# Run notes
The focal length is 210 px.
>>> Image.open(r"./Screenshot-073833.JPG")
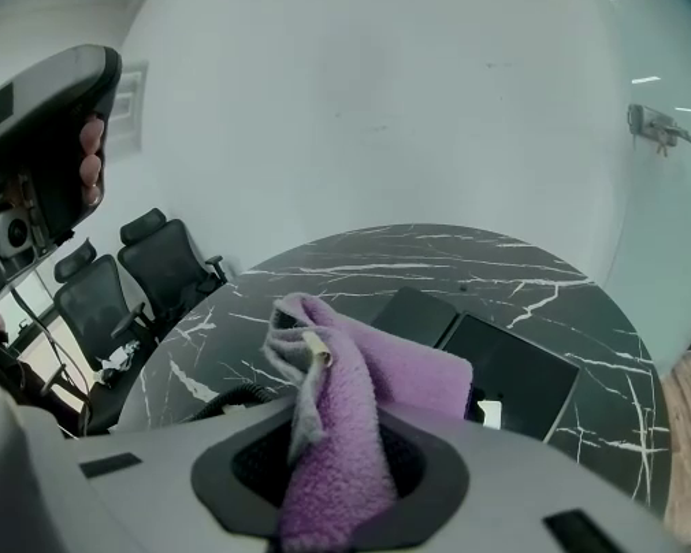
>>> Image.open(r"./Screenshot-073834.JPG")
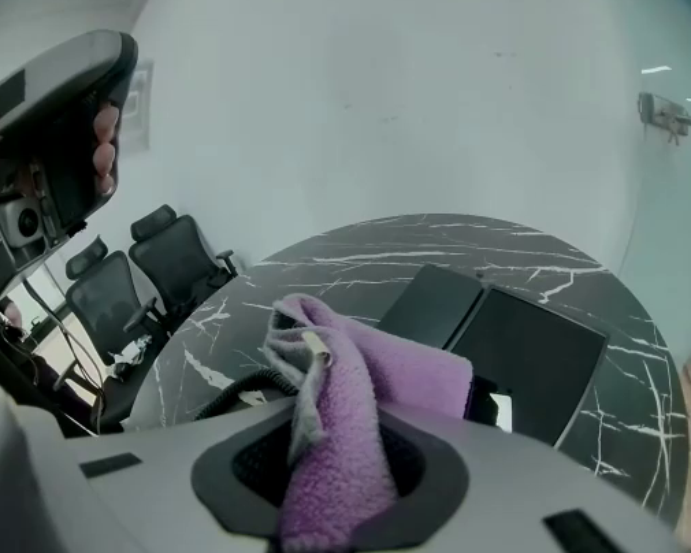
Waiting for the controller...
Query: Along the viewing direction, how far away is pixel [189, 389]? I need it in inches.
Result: 8.2 inches
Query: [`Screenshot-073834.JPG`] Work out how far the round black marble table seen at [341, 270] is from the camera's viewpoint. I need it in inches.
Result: 15.3 inches
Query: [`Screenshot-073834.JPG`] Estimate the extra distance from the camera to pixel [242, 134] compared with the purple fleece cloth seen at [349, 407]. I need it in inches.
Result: 29.1 inches
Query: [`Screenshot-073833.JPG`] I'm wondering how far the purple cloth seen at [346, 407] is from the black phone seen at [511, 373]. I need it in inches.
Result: 3.2 inches
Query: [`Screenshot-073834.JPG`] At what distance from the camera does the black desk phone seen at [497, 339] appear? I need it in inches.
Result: 3.5 inches
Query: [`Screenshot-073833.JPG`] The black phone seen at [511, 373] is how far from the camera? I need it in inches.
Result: 3.1 inches
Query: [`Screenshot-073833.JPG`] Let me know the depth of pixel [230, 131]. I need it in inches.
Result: 30.9 inches
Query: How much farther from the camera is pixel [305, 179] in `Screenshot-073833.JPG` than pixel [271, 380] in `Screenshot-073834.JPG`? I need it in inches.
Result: 23.3 inches
